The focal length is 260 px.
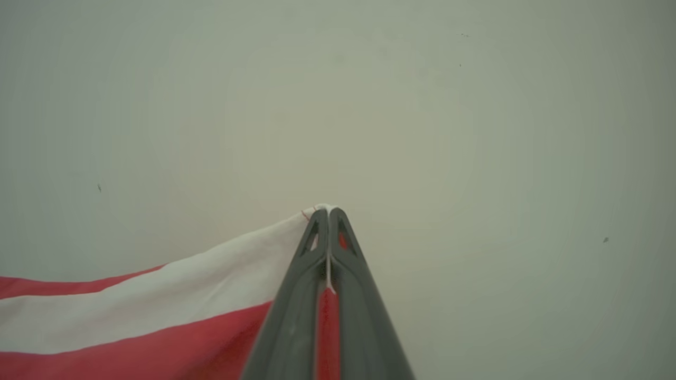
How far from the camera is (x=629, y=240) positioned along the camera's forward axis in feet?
0.680

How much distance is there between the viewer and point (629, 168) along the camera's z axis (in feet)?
0.660
